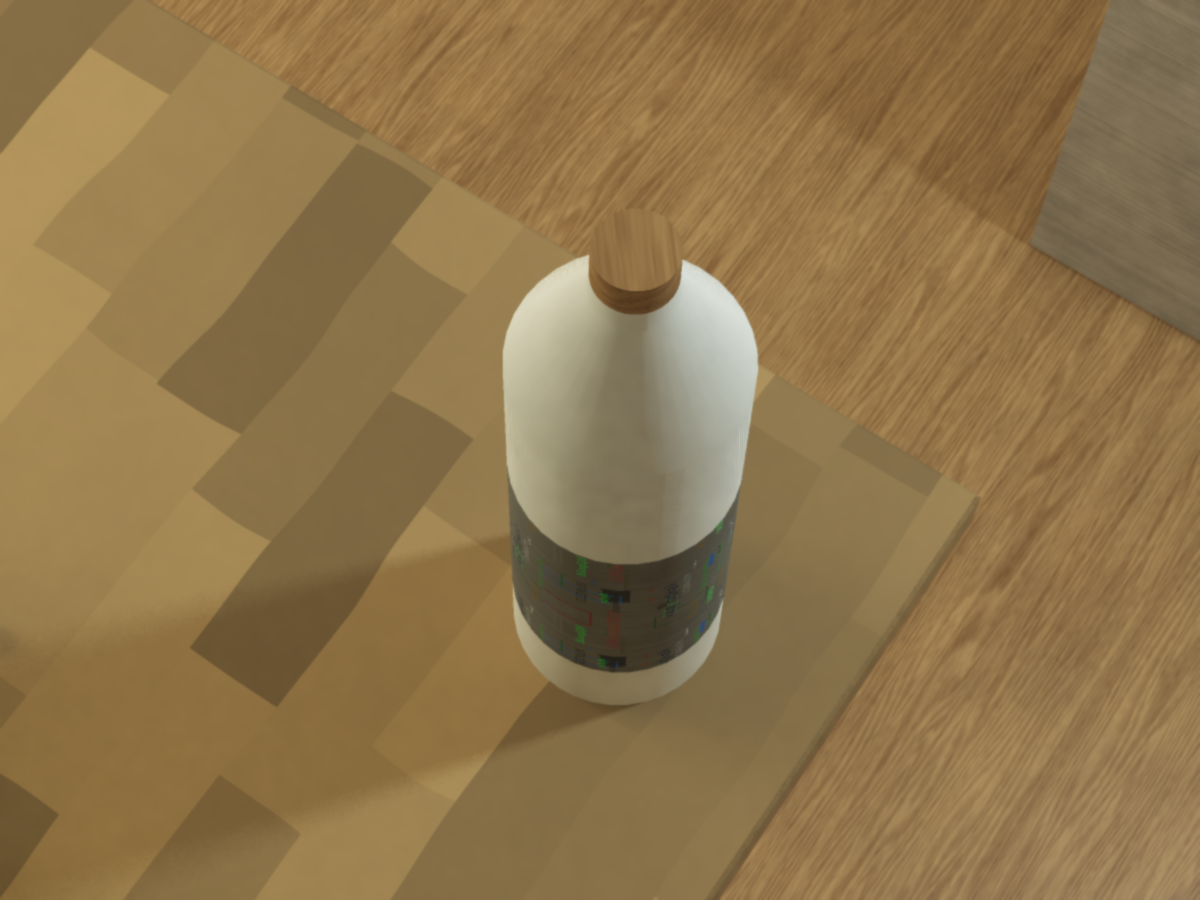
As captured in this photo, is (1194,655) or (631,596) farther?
(1194,655)

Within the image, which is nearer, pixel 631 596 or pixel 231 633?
pixel 631 596

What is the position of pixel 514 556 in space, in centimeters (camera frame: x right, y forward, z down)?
(-3.4, 103.1, 4.2)

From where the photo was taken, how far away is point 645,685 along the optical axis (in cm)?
108.0

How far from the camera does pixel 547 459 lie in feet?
2.948

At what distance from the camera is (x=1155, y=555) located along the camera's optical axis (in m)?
2.145

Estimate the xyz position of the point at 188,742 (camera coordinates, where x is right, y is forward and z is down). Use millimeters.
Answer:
(-170, 1089, 121)

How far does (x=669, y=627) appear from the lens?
1027 millimetres

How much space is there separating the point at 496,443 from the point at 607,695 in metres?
0.130

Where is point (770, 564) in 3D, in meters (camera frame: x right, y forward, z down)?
(0.073, 1.125, 0.049)

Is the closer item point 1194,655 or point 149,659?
point 149,659

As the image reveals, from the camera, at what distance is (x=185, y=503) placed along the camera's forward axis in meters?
1.134

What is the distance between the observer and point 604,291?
836mm

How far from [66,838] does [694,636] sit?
269 mm

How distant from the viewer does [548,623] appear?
3.416ft

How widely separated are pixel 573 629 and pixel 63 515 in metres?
0.246

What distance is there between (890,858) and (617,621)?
107.8 cm

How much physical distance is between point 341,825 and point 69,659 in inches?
5.40

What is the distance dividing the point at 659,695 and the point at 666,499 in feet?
0.682

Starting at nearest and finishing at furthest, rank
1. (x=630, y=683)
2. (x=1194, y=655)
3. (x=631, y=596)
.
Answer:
(x=631, y=596) < (x=630, y=683) < (x=1194, y=655)

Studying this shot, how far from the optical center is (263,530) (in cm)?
112.9

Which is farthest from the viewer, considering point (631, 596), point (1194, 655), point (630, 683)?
point (1194, 655)

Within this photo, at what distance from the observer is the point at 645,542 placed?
94.0 cm
